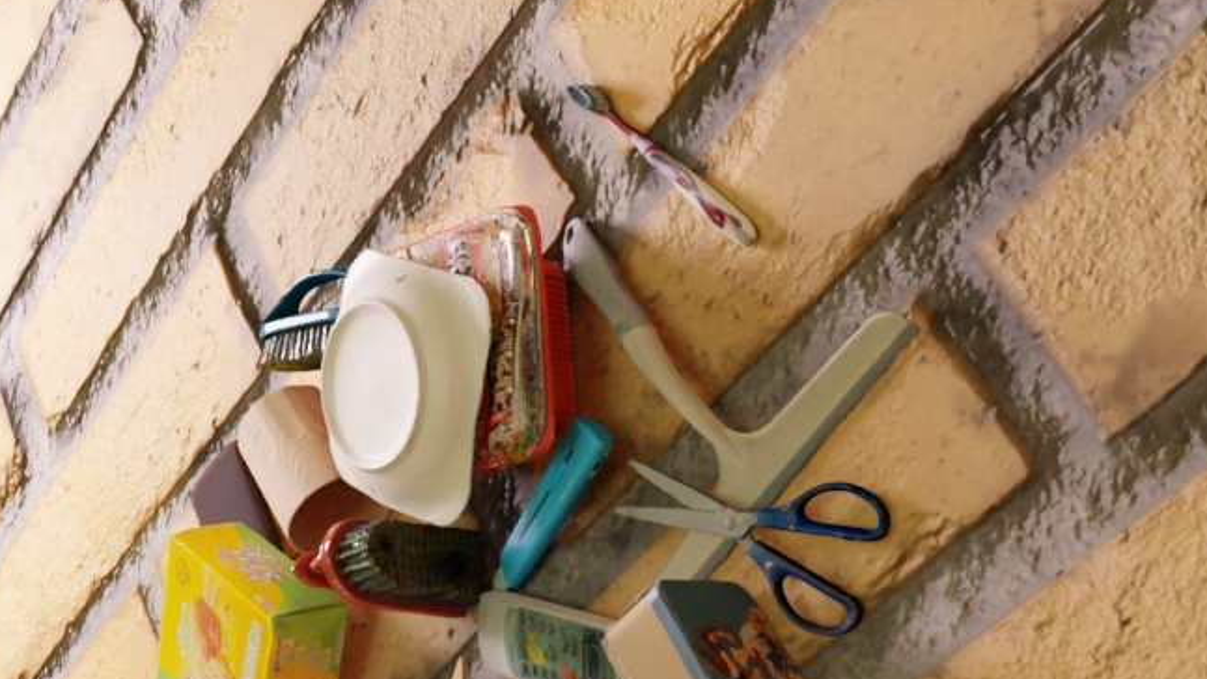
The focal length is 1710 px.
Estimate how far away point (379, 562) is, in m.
1.110
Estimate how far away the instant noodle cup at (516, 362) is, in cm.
113.0
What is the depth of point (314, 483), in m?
1.235
